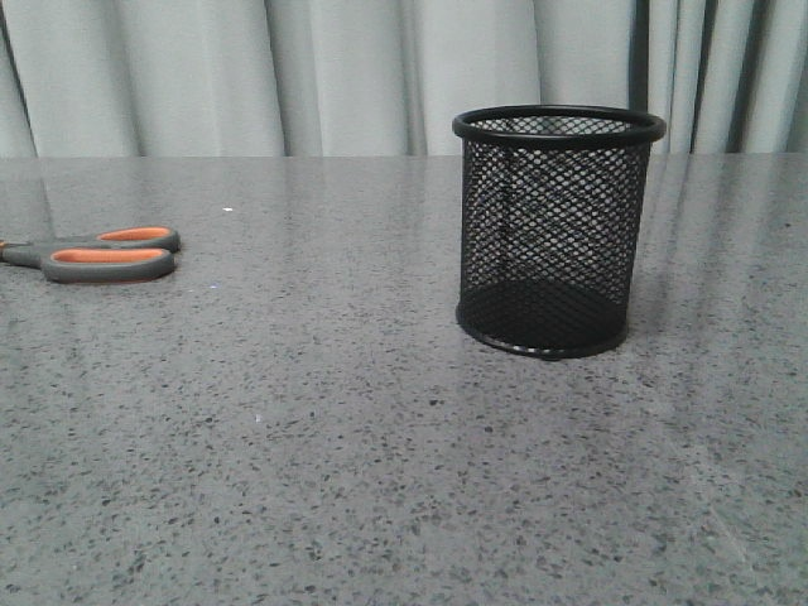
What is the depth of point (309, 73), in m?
0.678
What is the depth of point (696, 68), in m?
0.660
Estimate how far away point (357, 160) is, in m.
0.676
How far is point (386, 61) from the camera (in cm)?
64.4
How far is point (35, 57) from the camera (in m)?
0.627
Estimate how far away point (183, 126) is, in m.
0.697
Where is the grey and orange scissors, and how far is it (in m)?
(114, 255), 0.371 m
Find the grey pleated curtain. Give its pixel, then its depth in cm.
(78, 77), 63.7 cm
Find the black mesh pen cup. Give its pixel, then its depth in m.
(552, 222), 0.249 m
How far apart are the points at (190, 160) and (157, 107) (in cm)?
6.7
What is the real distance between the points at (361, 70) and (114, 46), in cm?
25.6
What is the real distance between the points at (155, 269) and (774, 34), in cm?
66.1
